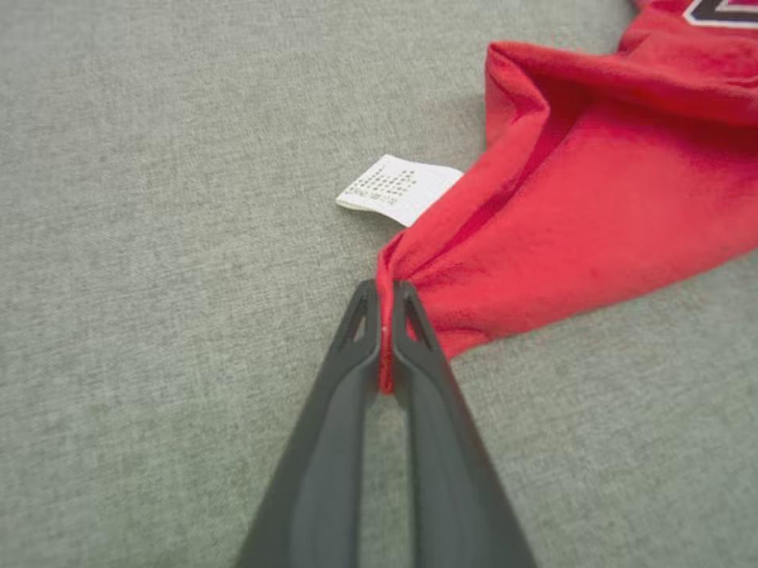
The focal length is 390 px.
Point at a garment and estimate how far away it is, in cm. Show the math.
Position in the image: (670, 144)
Opposite edges: (602, 56), (669, 283)
Size in pixels = √((669 − 602)² + (283 − 56)²) = 237 px
Actual size ≈ 7.4 cm
Distance from the camera = focal length × actual size ÷ size in pixels = 390 × 7.4 ÷ 237 = 12.2 cm
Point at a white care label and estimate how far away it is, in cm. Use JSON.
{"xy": [400, 186], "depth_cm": 12.3}
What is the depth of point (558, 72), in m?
0.126
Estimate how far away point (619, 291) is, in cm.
11.1
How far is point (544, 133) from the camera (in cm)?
13.0
